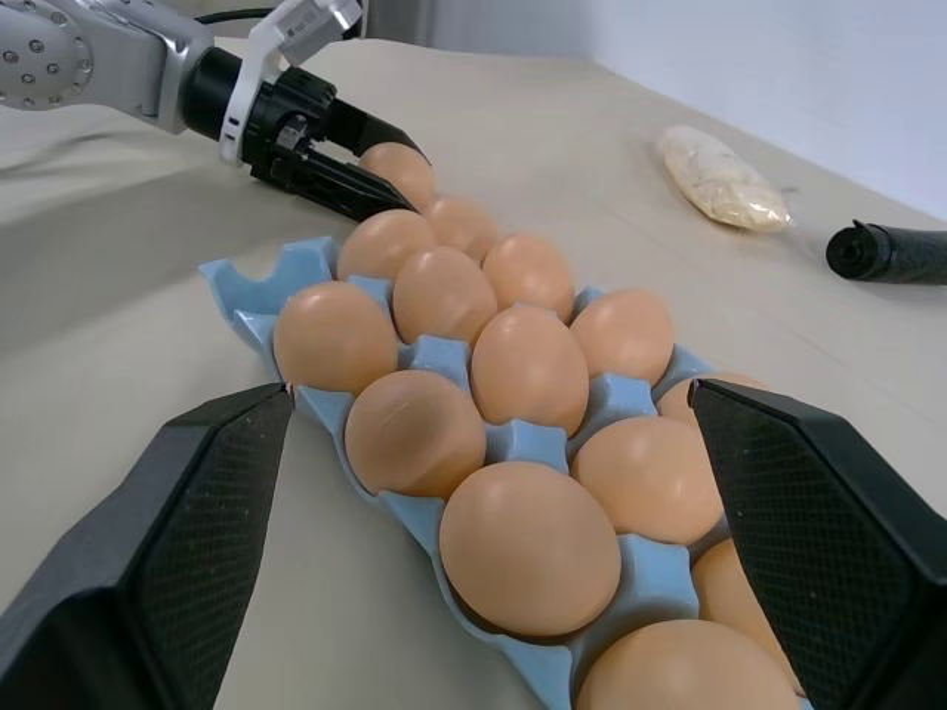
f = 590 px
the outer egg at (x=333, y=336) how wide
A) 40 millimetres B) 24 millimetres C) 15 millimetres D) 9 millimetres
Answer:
A)
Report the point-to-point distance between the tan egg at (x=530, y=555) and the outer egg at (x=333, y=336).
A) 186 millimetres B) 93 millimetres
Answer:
B)
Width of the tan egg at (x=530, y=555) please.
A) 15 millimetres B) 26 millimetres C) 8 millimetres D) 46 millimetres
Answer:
D)
